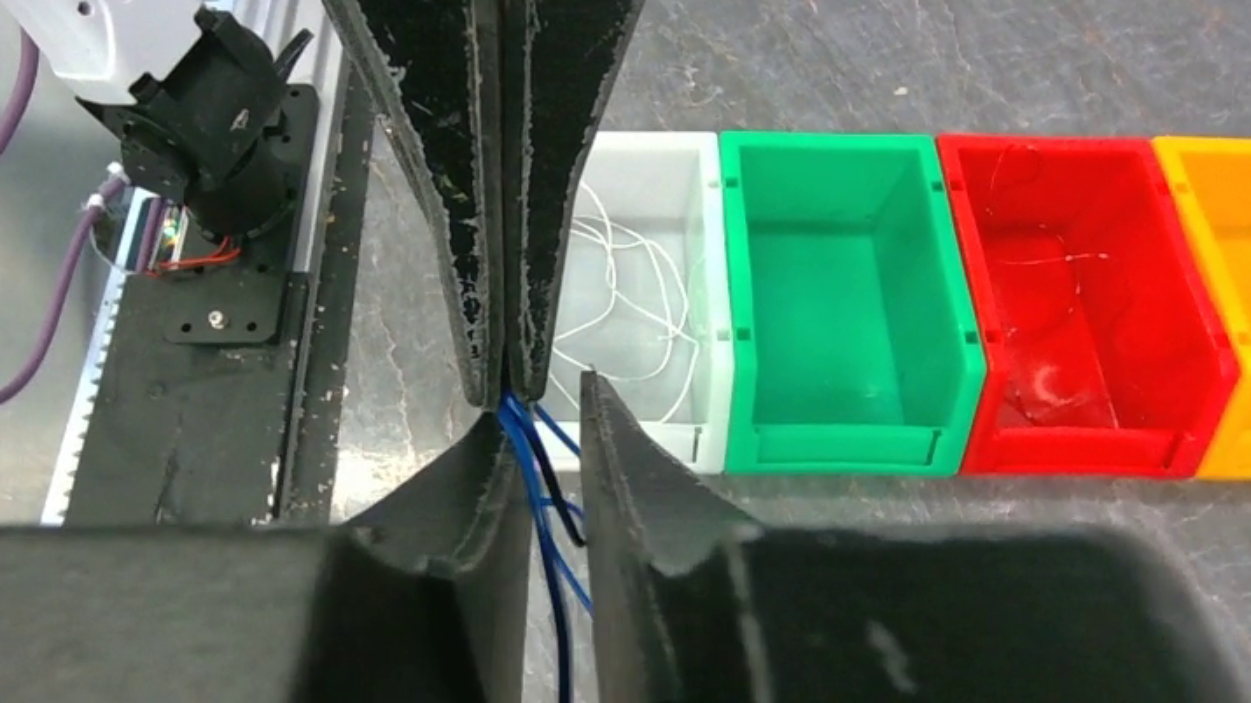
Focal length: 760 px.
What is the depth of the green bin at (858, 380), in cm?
41.3
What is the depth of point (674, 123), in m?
0.528
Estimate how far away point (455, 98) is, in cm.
8.6
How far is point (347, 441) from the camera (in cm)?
43.5
